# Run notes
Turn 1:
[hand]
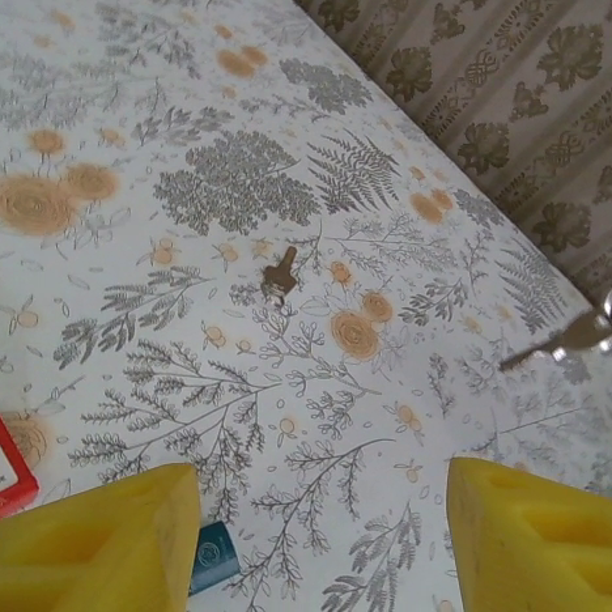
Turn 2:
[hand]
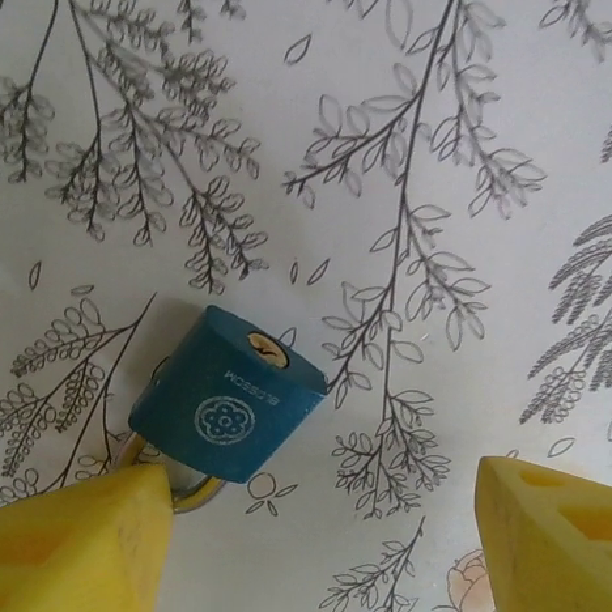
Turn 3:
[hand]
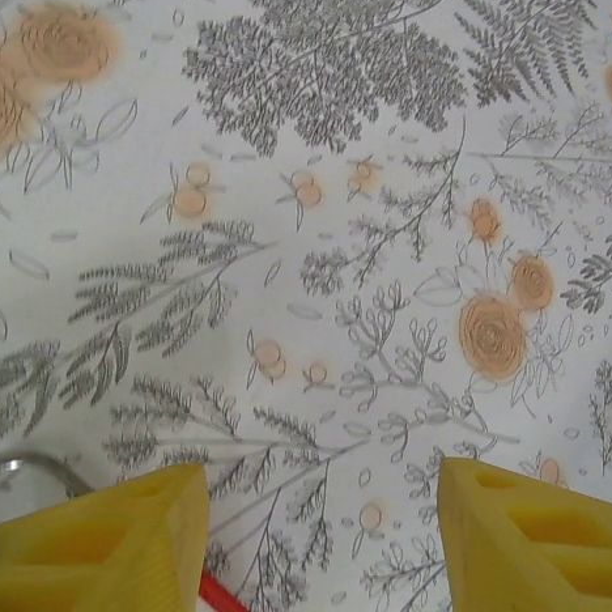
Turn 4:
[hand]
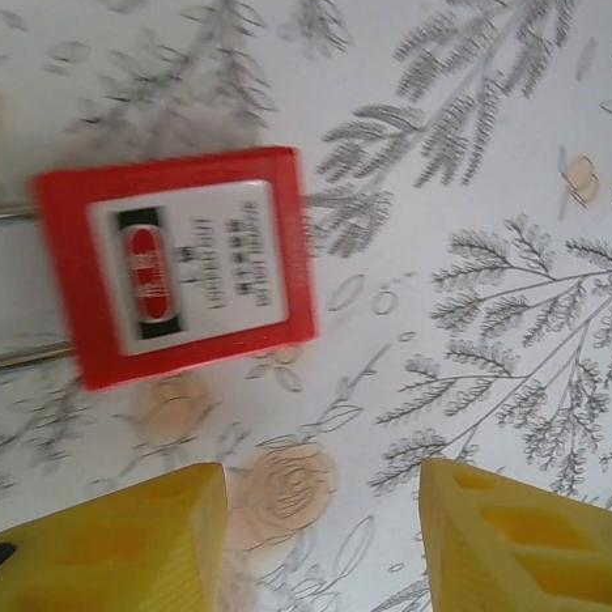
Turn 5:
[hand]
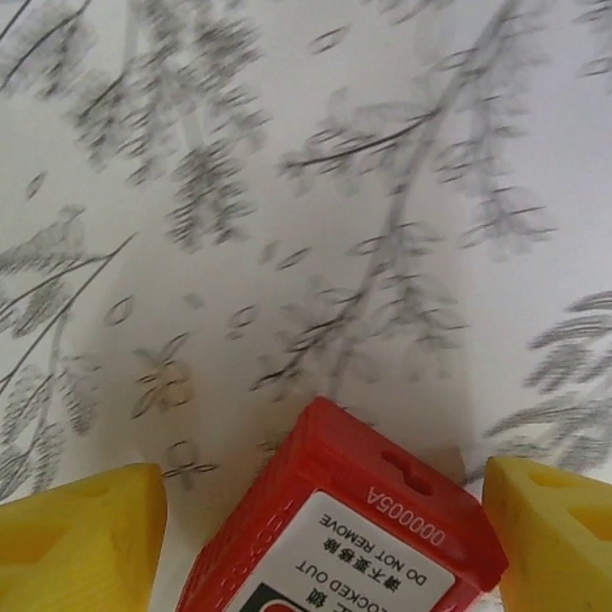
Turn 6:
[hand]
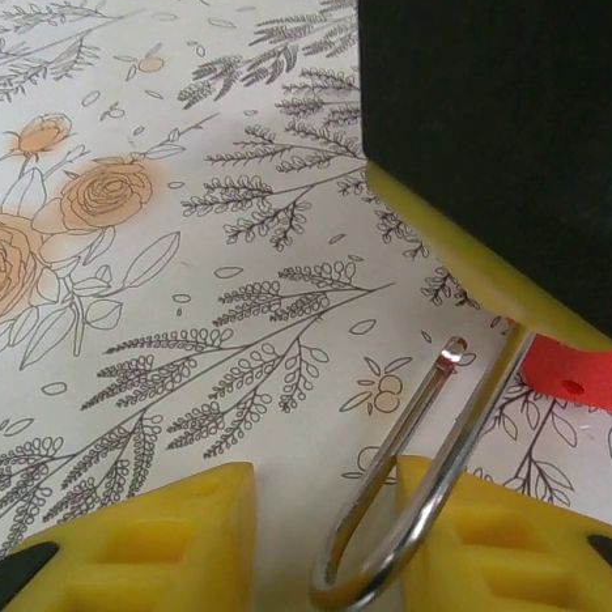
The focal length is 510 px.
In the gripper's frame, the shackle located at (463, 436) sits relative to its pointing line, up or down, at 0.017 metres up.
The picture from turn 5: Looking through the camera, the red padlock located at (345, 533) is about 0.081 metres away.
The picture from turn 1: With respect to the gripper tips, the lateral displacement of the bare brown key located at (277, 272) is 0.026 metres to the left.
